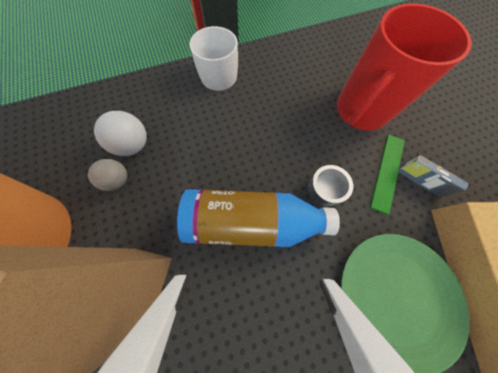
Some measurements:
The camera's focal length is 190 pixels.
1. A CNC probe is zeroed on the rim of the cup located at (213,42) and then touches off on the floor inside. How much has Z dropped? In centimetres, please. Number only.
5.2
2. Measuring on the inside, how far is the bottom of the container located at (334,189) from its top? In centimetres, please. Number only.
2.0
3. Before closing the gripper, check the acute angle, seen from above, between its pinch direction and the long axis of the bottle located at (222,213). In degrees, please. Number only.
0
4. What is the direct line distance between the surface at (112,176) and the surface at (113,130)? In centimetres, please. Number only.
5.5
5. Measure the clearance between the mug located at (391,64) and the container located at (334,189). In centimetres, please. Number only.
6.5
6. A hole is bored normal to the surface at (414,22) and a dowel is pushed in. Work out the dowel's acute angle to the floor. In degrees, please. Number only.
0
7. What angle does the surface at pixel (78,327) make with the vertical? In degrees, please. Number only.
0
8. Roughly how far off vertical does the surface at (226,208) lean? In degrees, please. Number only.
83
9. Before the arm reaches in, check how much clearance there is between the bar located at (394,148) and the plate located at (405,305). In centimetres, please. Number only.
2.8
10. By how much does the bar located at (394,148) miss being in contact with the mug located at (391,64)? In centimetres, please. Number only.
1.6
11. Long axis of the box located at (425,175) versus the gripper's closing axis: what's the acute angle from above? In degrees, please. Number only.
36
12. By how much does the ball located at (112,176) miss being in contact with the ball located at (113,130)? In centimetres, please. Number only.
0.8
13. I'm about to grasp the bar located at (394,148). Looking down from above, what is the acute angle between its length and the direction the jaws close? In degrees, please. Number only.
68
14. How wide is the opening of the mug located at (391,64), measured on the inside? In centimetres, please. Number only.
8.5
